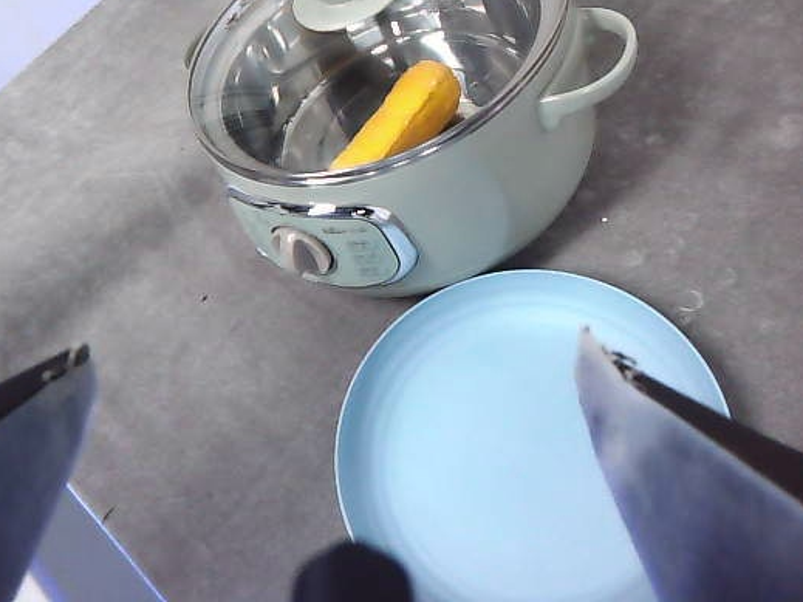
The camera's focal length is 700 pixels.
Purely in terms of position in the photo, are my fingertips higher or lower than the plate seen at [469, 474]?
higher
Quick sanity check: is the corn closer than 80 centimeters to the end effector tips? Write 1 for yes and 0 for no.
1
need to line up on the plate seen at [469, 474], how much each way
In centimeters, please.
right: 6.8, down: 18.7
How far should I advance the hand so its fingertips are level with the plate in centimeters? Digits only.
19.8
